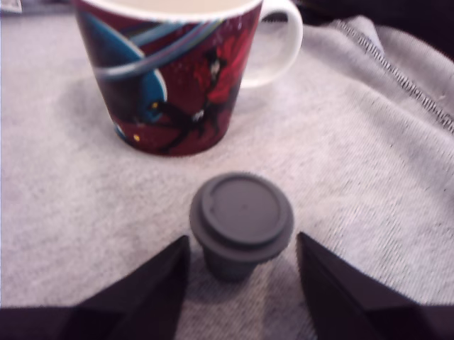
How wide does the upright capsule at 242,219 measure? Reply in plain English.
The upright capsule at 242,219 is approximately 3.3 centimetres in width.
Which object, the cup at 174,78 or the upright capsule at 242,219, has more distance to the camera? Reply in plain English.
Seen from the camera, of the cup at 174,78 and the upright capsule at 242,219 the further one is the cup.
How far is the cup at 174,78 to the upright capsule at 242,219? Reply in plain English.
Straight-line distance, the cup at 174,78 to the upright capsule at 242,219: 6.7 centimetres.
